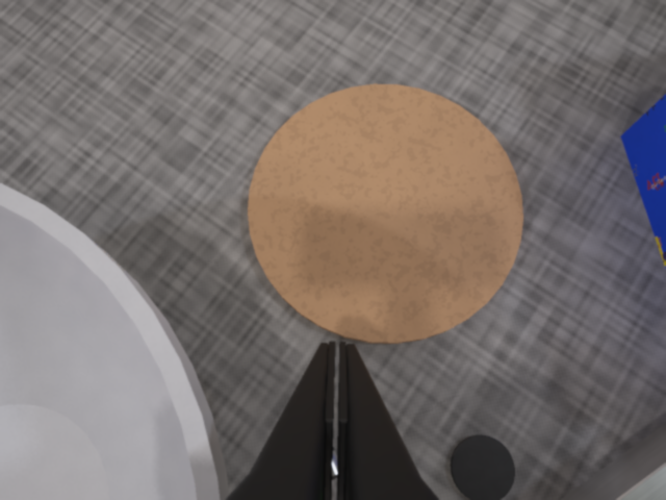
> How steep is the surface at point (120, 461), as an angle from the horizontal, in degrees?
about 38°
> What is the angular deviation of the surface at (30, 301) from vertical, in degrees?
about 40°
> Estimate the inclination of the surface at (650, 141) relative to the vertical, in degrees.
about 0°
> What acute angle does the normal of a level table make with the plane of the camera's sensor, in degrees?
about 74°
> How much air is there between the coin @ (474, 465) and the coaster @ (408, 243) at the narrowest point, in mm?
about 34 mm
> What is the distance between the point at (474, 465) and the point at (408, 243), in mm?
about 76 mm
